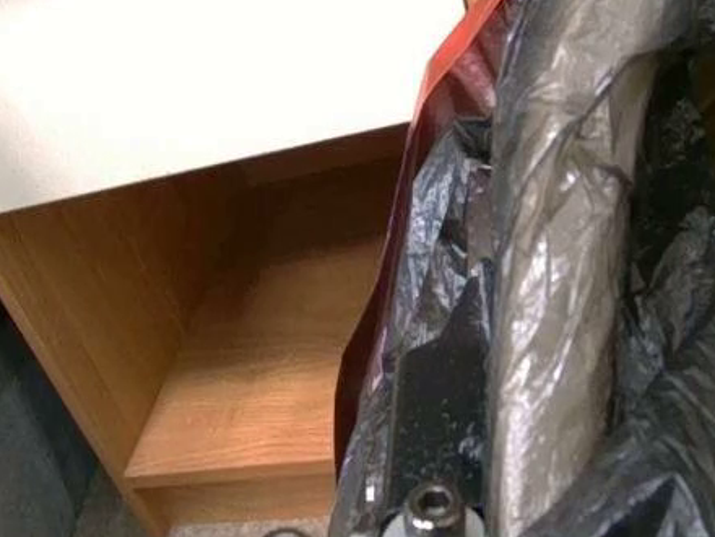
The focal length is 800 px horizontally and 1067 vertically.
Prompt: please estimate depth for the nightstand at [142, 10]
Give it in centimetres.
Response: 41.7

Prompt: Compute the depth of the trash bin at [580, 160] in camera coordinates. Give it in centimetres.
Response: 10.2

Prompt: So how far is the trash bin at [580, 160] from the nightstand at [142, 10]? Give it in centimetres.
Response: 35.3

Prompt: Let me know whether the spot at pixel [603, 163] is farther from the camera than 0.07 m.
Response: Yes.

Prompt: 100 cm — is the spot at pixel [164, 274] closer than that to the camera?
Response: Yes.

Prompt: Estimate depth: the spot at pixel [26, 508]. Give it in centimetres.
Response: 65.9

